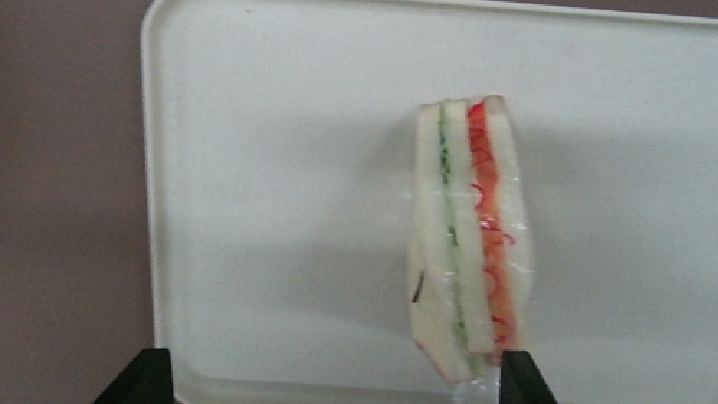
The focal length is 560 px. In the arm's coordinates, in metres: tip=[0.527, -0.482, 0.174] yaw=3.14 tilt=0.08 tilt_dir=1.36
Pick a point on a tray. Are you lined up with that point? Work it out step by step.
Tray: pixel (278, 114)
Going straight down, the gripper lands at: (364, 196)
Offset right in the image ≈ -0.048 m
Offset up in the image ≈ 0.050 m
Image right, in the arm's axes = (cos(yaw), sin(yaw)) = (cos(3.14), sin(3.14)) = (-1.000, 0.002)
Image up, in the arm's axes = (-sin(yaw), cos(yaw)) = (-0.002, -1.000)
Move = offset right * image right + offset up * image up = -0.048 * (-1.000, 0.002) + 0.050 * (-0.002, -1.000) = (0.048, -0.050) m
Target = tip + move = (0.527, -0.482) + (0.048, -0.050) = (0.575, -0.532) m
Length of the move = sqrt(0.048^2 + (-0.050)^2) = 0.069 m
Lined up (within 0.02 m)? 0.069 >= 0.02, so no
